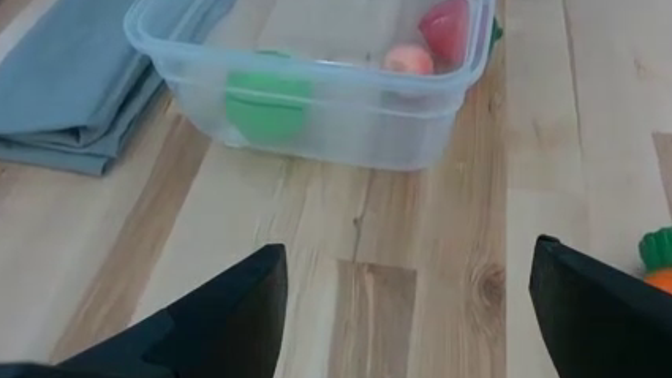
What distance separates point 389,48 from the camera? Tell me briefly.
Point 389,48 is at a depth of 0.363 m.
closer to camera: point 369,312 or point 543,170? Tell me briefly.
Of point 543,170 and point 369,312, the one nearer the lens is point 369,312.
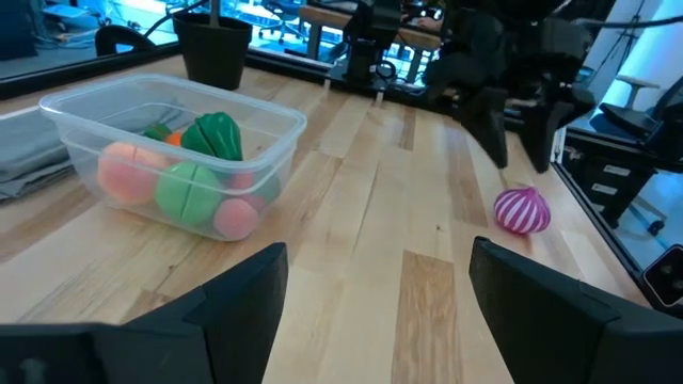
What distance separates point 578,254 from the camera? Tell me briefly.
Point 578,254 is at a depth of 0.365 m.
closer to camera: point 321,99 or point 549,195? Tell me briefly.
Of point 549,195 and point 321,99, the one nearer the lens is point 549,195.
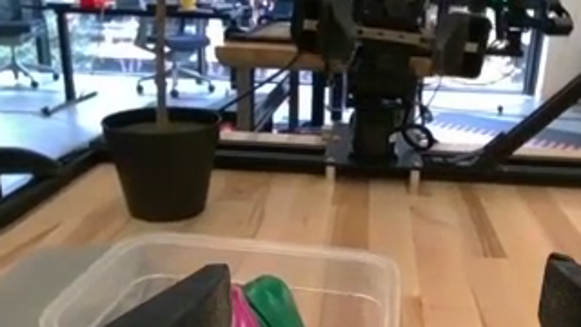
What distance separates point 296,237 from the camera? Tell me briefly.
Point 296,237 is at a depth of 0.586 m.
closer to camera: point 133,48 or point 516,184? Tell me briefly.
Of point 516,184 and point 133,48, the one nearer the lens is point 516,184.
